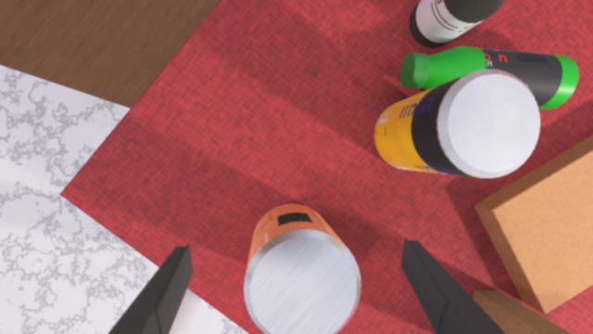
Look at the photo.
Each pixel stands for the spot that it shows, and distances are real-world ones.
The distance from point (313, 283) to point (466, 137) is 5.0 inches.
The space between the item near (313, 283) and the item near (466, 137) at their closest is 3.2 inches.
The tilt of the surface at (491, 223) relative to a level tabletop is 90 degrees.
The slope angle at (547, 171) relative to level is 89 degrees.
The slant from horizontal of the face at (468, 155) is 0 degrees.
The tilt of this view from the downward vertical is 6 degrees.
